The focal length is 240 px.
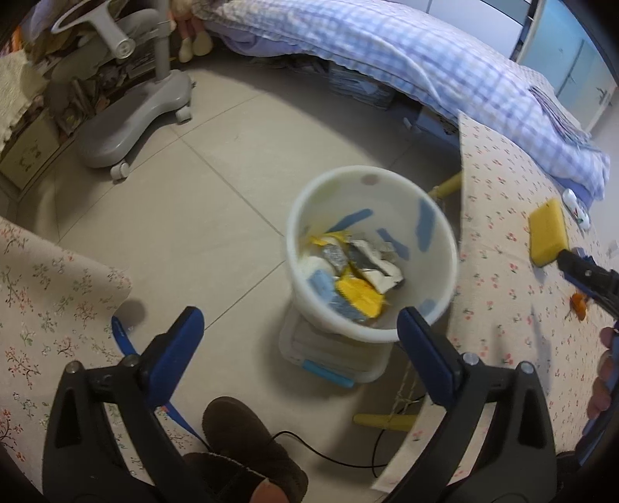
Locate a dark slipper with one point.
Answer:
(248, 441)

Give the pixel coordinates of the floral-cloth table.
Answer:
(503,240)

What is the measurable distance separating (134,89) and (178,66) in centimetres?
44.1

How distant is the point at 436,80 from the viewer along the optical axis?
1.318 ft

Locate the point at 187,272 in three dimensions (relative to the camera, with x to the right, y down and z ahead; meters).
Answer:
(-0.259, 0.065, 0.502)

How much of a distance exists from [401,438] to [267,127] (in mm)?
953

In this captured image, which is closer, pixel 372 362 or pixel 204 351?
pixel 372 362

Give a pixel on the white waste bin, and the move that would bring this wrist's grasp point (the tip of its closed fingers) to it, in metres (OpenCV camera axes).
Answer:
[441,248], offset (0.159, -0.031, 0.105)

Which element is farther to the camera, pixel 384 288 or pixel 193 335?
pixel 384 288

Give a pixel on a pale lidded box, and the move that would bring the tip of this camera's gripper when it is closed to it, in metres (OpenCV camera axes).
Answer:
[329, 368], offset (0.044, 0.153, 0.196)

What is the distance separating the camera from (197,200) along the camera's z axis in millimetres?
585

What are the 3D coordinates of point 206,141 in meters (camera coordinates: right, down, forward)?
(-0.307, -0.336, 0.682)

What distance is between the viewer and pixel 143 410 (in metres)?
0.04

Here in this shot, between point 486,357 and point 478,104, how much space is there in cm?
52.5

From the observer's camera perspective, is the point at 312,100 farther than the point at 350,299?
Yes

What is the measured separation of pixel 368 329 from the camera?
182 millimetres

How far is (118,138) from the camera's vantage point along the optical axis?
55.5cm

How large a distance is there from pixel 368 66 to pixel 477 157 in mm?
427

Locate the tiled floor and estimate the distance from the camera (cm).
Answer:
(186, 217), 56.1 cm

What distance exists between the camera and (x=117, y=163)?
577 millimetres

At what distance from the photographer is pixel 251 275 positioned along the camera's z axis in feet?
1.68

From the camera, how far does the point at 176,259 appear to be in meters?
0.51
